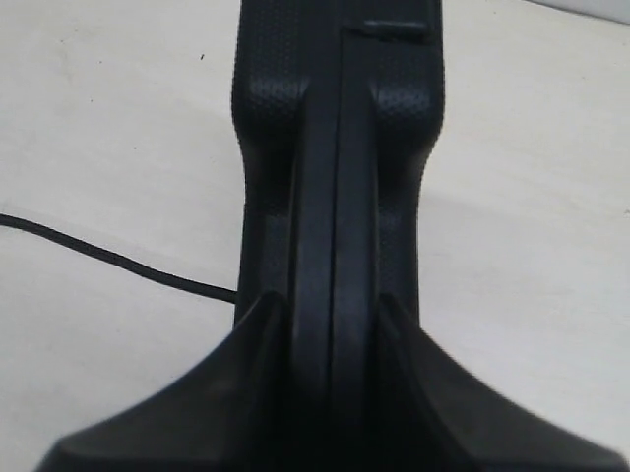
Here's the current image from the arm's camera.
the black case near (336, 147) vs the point at (523, 422), which is further away
The black case near (336, 147).

What depth would a depth sensor at the camera report for the point at (184, 291)?
323 millimetres.

depth from camera for the point at (166, 157)
351 millimetres.

